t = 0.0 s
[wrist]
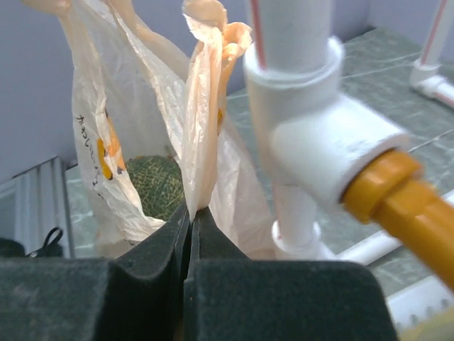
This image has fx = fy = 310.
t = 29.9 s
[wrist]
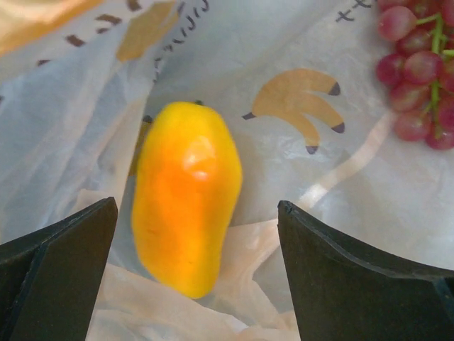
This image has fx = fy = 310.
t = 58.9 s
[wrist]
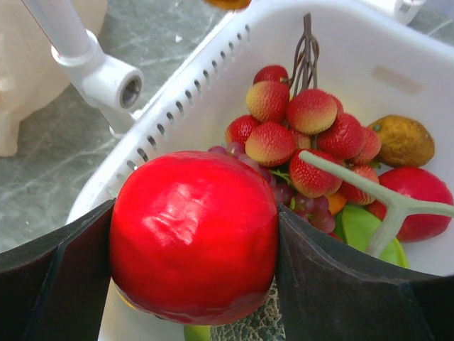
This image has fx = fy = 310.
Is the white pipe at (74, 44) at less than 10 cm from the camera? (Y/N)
N
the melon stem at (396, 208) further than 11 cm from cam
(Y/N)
Y
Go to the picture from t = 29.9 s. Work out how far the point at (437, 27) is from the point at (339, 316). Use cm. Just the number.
17.7
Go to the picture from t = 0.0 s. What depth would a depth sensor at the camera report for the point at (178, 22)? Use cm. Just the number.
50.6
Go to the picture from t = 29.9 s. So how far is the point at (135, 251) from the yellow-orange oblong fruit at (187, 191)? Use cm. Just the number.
7.7
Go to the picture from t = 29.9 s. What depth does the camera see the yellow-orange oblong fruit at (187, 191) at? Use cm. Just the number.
17.7
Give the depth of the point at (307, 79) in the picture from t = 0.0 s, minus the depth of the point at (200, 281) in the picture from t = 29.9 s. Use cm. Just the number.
-8.5
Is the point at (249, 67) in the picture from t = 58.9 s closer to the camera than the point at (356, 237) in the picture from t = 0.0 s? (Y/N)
Y
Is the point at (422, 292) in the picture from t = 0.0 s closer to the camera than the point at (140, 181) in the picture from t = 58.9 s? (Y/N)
N
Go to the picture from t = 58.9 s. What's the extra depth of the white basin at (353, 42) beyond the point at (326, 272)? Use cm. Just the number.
21.7
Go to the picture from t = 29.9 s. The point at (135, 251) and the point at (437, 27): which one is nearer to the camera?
point at (437, 27)
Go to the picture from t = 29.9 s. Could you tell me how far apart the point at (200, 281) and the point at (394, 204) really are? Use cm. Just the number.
13.3
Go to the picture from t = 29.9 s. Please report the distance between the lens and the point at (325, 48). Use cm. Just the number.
20.1
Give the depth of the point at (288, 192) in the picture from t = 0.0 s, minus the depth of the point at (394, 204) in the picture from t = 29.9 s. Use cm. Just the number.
-3.6
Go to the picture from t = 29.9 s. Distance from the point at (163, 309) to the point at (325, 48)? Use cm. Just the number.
20.8
